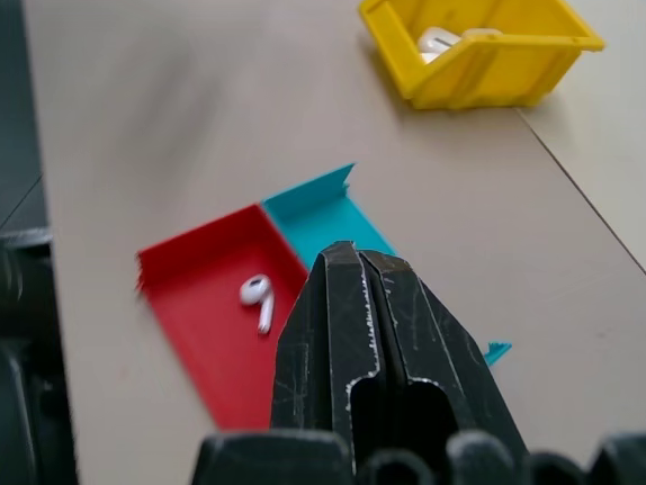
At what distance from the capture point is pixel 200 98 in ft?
1.10

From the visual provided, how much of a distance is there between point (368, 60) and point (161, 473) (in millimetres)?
359

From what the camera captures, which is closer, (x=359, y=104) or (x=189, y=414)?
(x=189, y=414)

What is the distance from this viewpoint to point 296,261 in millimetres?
238

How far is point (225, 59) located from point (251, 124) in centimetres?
7.9

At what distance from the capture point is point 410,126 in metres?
0.36

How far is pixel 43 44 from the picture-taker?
13.06 inches

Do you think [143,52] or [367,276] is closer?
[367,276]

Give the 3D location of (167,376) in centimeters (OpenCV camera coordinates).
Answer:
(-7.6, 6.6, 21.9)

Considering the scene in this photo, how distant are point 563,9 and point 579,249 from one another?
0.728 feet

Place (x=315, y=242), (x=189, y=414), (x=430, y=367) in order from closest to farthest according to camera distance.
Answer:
(x=430, y=367)
(x=189, y=414)
(x=315, y=242)

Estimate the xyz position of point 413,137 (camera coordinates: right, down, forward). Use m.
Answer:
(0.073, -0.085, 0.357)

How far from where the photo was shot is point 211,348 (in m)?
0.23

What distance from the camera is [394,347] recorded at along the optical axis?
2.50 inches

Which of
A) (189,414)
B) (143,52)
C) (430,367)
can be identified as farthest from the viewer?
(143,52)

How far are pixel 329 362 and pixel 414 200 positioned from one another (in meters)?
0.27

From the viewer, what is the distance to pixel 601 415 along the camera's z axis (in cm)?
25.5

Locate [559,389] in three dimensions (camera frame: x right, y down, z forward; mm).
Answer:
(138, 86, 258)

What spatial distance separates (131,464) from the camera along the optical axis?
0.641ft

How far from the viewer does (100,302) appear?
233 millimetres

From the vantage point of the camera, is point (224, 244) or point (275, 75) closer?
point (224, 244)

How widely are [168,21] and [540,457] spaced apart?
42.1 centimetres
